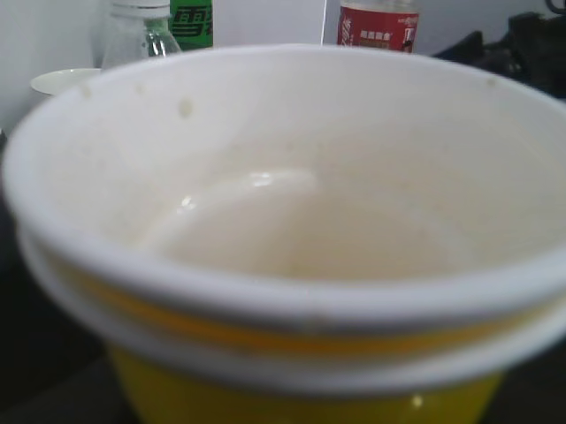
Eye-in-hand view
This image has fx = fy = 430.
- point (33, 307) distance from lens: 9.9 inches.
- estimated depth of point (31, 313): 9.8 inches.
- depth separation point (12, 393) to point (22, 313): 1.7 inches.
